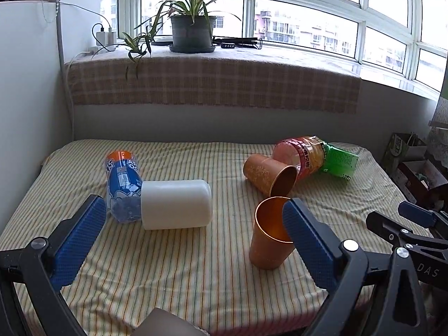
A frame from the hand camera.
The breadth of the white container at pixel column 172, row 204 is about 7 cm.
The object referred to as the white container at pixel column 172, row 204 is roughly 9 cm long.
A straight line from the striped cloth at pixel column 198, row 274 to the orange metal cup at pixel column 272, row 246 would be 10 cm long.
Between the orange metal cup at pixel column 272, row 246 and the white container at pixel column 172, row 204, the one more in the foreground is the orange metal cup.
